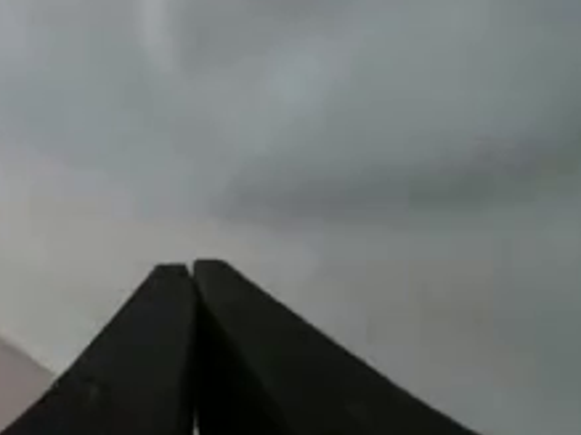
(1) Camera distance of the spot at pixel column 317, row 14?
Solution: 124 millimeters
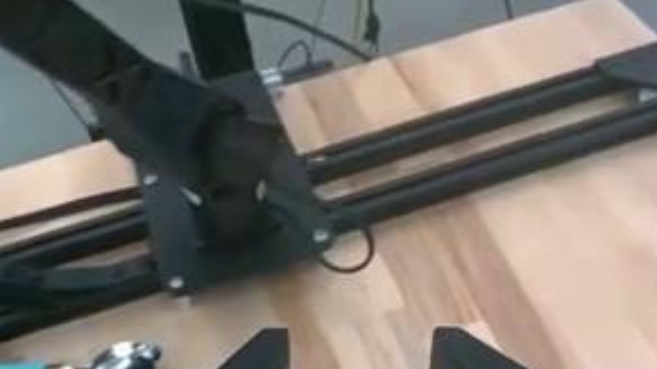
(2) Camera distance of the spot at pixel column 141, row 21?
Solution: 2138 millimeters
